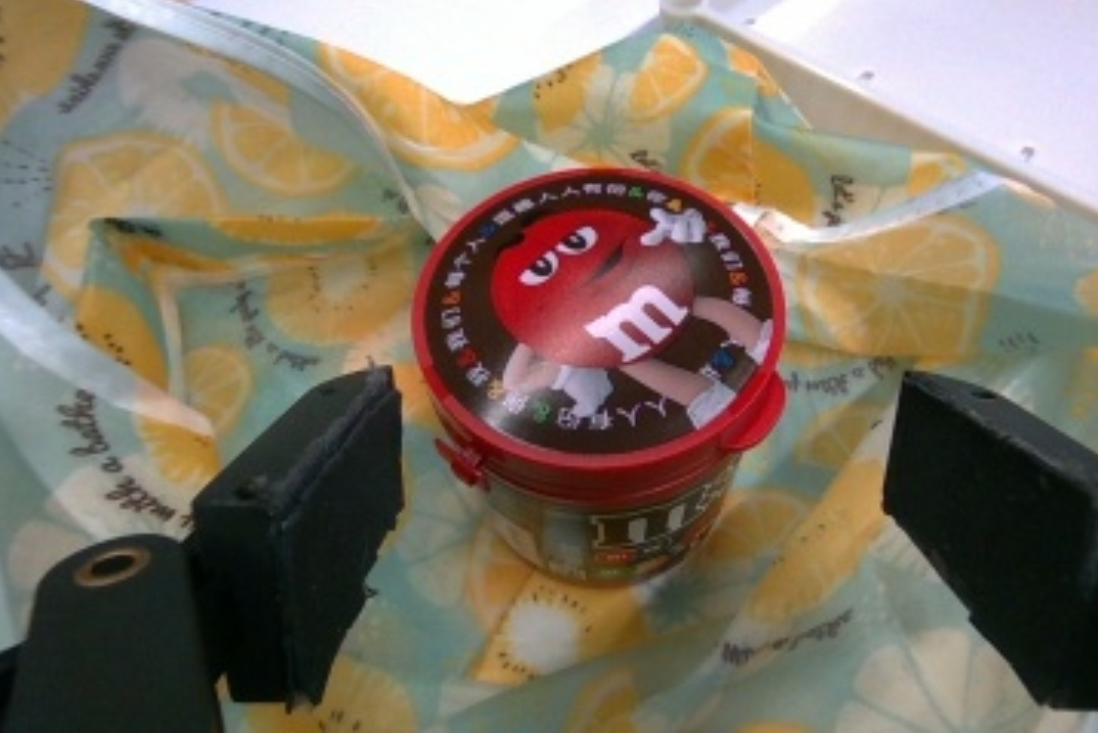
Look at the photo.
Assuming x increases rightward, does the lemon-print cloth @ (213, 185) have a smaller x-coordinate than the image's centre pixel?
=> Yes.
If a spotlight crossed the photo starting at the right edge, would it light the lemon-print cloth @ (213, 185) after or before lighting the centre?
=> After.
